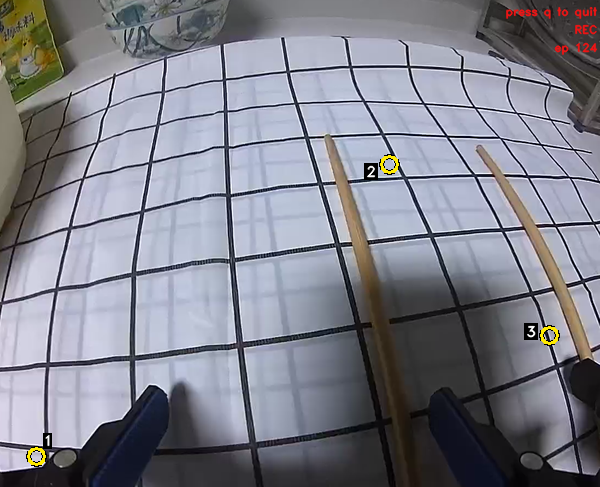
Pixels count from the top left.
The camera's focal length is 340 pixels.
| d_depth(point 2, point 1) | 9 centimetres |
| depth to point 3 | 12 centimetres |
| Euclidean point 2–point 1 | 23 centimetres |
